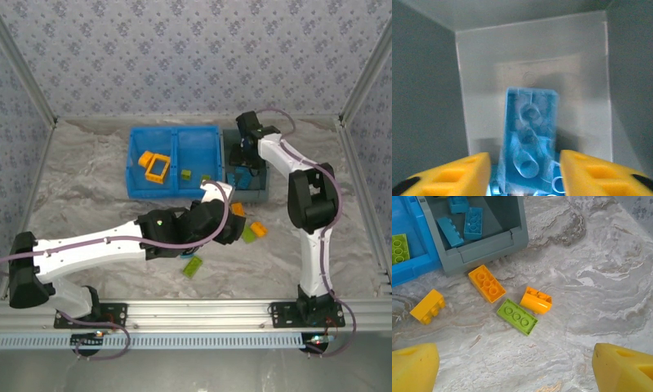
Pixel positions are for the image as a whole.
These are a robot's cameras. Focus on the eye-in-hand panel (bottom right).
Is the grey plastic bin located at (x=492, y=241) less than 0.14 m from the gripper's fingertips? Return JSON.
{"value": false}
